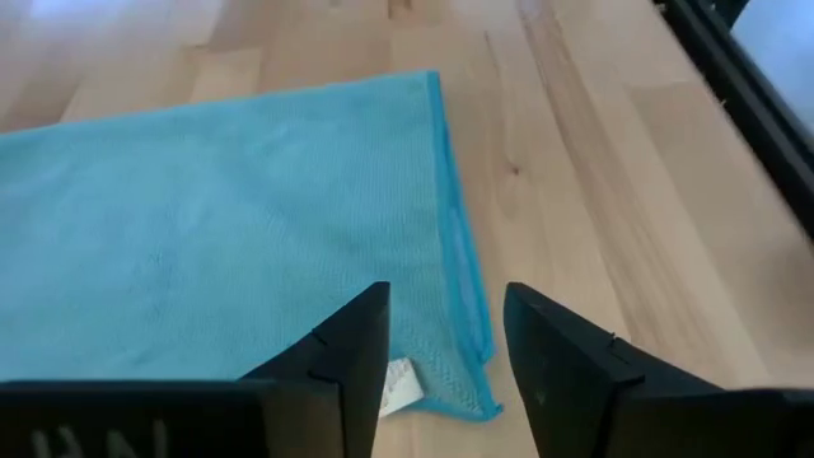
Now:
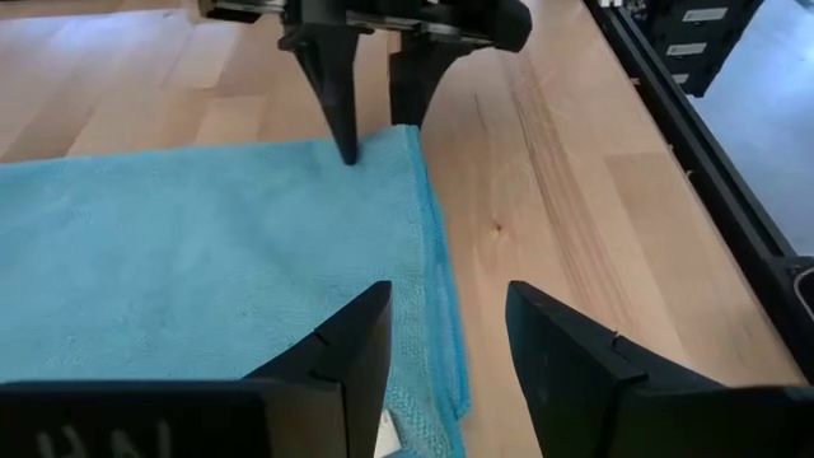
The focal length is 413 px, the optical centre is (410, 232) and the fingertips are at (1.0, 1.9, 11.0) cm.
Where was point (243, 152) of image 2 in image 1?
[243, 105]
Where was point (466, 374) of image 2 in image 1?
[487, 317]
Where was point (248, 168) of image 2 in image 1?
[249, 122]
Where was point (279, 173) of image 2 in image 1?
[281, 125]
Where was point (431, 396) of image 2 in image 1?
[453, 341]
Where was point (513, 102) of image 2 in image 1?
[527, 38]
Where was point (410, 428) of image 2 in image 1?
[432, 375]
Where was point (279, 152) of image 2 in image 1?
[280, 103]
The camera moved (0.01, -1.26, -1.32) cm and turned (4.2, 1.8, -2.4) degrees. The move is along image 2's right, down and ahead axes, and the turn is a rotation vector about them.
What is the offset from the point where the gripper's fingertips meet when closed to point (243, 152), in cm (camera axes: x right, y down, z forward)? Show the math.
Same point in image 1: (243, 105)
Lens distortion: small
Without the rotation = (243, 105) rotated by (-4.2, -1.8, 2.4) degrees = (236, 129)
Shift in y = 129 - 152 = -23 px
Pixels from centre = 129 - 232 = -103 px
Depth = (focal length × move down - pixels from centre × move ahead) / shift = (413 × (-1.26) - (-103) × (-1.32)) / (-23) = (-520.38 - 135.96) / (-23) = -656.34 / (-23) = 28.5 cm
Right of the camera = (x - centre x) × depth / focal length = (243 - 410) × 28.5 / 413 = -11.5 cm
Down from the camera = (y - centre y) × depth / focal length = (152 - 232) × 28.5 / 413 = -5.5 cm
Offset = (right, down, depth) - fingertips = (-11.5, -5.5, 28.5) - (1.0, 1.9, 11.0) = (-12.5, -7.4, 17.5) cm
If I closed now, would that point be between the fingertips? no
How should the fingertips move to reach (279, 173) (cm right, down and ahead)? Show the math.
Same point in image 1: (281, 125)
Lens distortion: small
Without the rotation = (281, 125) rotated by (-4.2, -1.8, 2.4) degrees = (273, 150)
Shift in y = 150 - 173 = -23 px
Pixels from centre = 150 - 232 = -82 px
Depth = (focal length × move down - pixels from centre × move ahead) / shift = (413 × (-1.26) - (-82) × (-1.32)) / (-23) = (-520.38 - 108.24) / (-23) = -628.62 / (-23) = 27.3 cm
Right of the camera = (x - centre x) × depth / focal length = (279 - 410) × 27.3 / 413 = -8.7 cm
Down from the camera = (y - centre y) × depth / focal length = (173 - 232) × 27.3 / 413 = -3.9 cm
Offset = (right, down, depth) - fingertips = (-8.7, -3.9, 27.3) - (1.0, 1.9, 11.0) = (-9.7, -5.8, 16.3) cm
If I closed now, would that point be between the fingertips? no
